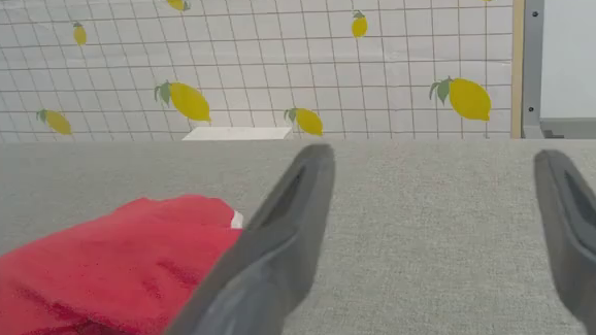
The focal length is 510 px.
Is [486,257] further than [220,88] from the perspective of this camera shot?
No

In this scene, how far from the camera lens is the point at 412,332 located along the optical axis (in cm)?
27.1

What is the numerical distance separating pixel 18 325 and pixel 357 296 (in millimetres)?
166

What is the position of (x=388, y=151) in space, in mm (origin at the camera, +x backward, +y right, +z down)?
(-463, 82, -14)

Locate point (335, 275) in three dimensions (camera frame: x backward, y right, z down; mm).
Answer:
(-321, 24, 66)

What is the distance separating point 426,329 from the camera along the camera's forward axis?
0.271 meters

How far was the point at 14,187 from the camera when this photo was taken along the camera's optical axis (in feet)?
1.705

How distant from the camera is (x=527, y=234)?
0.315 meters

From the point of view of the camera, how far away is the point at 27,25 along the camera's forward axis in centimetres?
116.5

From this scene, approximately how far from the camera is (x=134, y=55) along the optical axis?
112.1 centimetres

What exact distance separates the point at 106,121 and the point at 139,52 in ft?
0.669

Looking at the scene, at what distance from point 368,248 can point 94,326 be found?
0.154 meters

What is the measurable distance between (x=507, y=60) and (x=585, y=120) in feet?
0.996

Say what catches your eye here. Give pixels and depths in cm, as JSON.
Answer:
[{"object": "garment", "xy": [95, 271], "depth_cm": 28.5}]

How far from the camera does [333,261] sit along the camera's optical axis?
0.333 meters

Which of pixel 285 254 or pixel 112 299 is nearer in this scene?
pixel 285 254

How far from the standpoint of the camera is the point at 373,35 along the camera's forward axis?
36.39 inches

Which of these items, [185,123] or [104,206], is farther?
[185,123]
